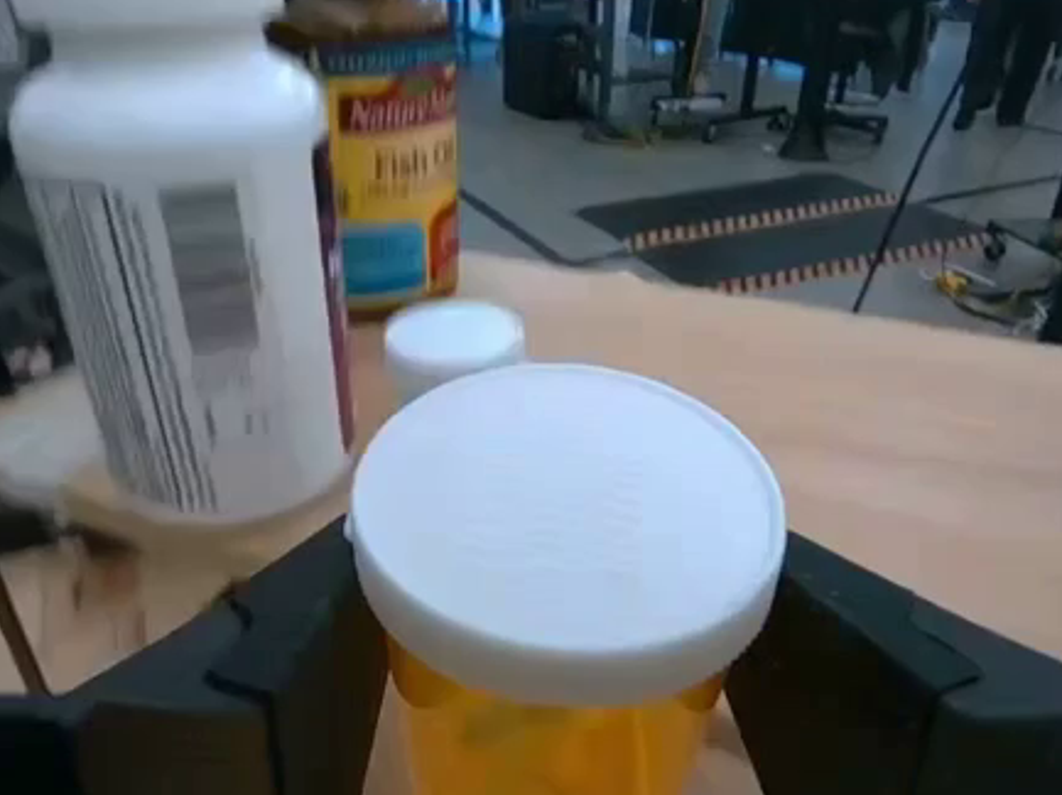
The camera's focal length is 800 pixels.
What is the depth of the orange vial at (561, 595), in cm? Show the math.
Physical span ≈ 4.0 cm
Edges: (366, 595), (773, 595)
Apparent span = 773 - 366 = 407 px
Distance from the camera = focal length * physical span / apparent span = 800 * 4.0 / 407 = 7.9 cm
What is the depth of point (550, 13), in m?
4.77
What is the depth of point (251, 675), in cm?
6.0
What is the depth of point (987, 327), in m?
2.34
